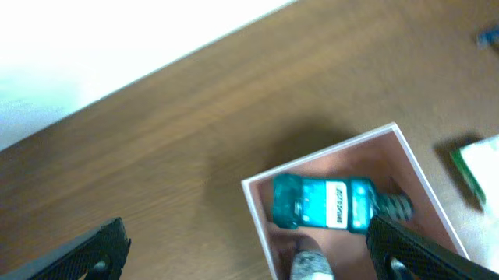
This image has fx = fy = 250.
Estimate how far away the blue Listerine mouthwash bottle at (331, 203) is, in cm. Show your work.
True size ≈ 17.6 cm
Edges: (274, 200), (412, 208)
Apparent size = sqrt((412 - 274)^2 + (208 - 200)^2) = 138 px
Distance = focal length * true size / apparent size = 250 * 17.6 / 138 = 31.9 cm
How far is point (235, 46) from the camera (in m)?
0.457
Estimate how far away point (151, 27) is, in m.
0.393
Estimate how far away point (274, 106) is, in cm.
41.8
